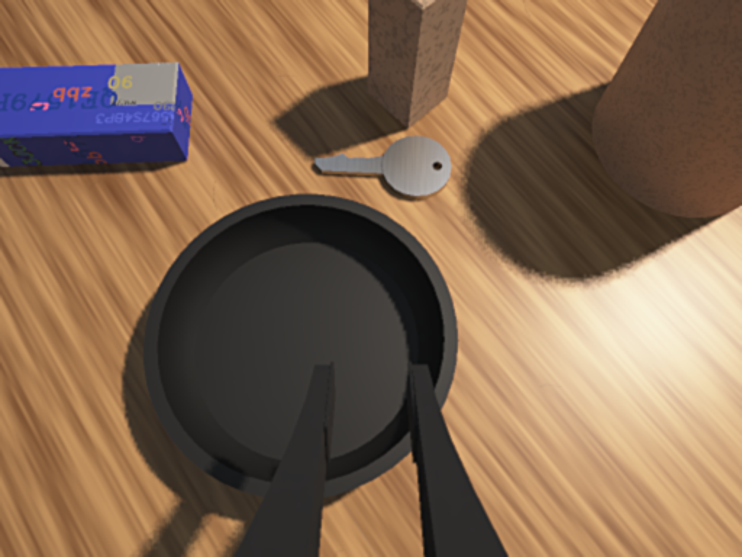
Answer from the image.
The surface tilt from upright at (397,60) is 0°.
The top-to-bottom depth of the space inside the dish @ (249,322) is 1.8 cm.
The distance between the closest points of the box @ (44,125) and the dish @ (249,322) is 4.1 cm.
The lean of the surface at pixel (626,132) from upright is 1°.
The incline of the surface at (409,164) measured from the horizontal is 0°.
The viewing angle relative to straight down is 20°.
